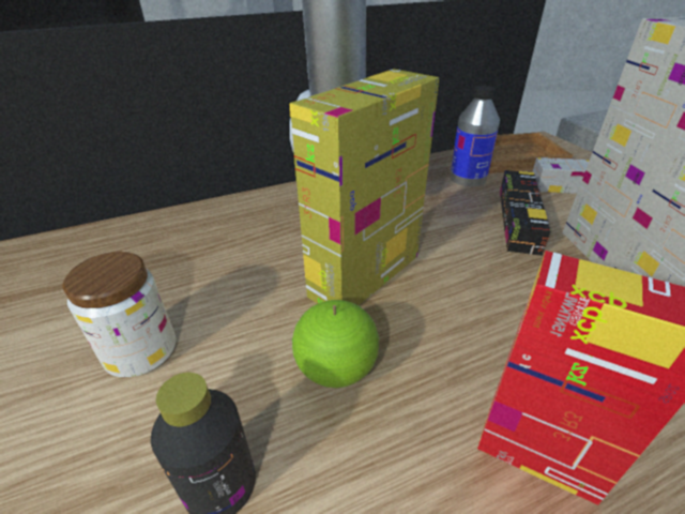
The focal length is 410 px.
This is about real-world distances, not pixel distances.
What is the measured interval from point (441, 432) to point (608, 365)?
0.16 m

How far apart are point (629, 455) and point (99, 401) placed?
433 mm

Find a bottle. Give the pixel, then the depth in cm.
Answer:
(475, 139), 66.3 cm

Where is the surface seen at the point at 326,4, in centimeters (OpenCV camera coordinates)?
(-1.6, -25.5, 41.7)

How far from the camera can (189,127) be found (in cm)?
70.7

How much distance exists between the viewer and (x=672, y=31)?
0.40m

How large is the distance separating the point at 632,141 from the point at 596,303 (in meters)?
0.34

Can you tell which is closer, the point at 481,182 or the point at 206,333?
the point at 206,333

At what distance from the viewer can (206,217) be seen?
644 mm

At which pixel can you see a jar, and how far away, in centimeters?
[120, 313], 35.7 centimeters

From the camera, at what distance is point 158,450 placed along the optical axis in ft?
0.85

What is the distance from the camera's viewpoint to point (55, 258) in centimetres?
56.5

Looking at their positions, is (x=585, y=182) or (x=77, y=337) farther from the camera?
(x=585, y=182)

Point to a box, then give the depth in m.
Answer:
(589, 375), 0.250 m

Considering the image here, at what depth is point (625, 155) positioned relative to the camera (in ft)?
1.54

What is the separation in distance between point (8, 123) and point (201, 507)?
0.62m

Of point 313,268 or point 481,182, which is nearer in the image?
point 313,268

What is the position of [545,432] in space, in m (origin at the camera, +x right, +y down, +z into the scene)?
(0.145, 0.125, 0.295)

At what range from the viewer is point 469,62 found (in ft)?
2.80

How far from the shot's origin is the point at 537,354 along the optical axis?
261 millimetres
